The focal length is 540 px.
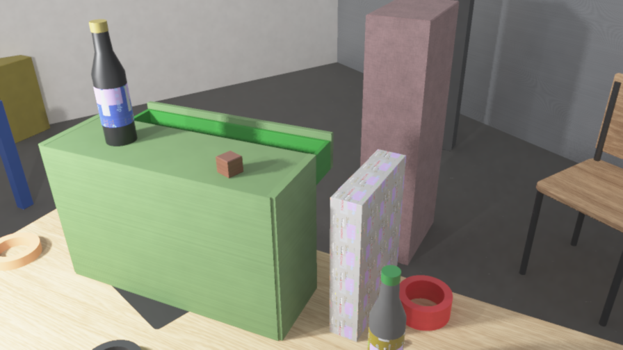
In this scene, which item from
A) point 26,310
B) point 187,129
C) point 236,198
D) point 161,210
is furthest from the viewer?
point 187,129

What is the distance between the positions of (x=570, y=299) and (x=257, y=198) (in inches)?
74.24

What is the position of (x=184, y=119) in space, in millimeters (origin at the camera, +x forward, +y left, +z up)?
(1251, 294, 128)

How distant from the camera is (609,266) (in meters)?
2.457

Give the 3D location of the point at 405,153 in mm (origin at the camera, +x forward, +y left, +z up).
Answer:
(2225, -385, 87)

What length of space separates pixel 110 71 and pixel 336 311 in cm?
60.1

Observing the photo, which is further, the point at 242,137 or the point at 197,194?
the point at 242,137

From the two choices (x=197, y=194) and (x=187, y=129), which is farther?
(x=187, y=129)

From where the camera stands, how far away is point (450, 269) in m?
2.453

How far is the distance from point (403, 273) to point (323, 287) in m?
1.356

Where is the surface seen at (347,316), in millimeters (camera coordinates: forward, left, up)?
(994, -66, -260)

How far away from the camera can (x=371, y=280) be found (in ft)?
3.303

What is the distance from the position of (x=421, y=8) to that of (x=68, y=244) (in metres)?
1.572

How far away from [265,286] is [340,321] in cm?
16.3

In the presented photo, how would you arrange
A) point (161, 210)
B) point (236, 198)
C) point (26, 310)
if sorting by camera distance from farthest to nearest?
point (26, 310)
point (161, 210)
point (236, 198)

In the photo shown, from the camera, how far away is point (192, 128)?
4.113 ft

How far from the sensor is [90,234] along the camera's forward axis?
1108 millimetres

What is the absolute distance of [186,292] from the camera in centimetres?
106.5

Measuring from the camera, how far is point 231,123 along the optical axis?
120.6cm

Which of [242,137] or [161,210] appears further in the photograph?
[242,137]

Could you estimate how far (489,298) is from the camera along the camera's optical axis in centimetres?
228.2

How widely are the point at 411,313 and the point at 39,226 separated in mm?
951

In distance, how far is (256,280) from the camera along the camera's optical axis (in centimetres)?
96.5
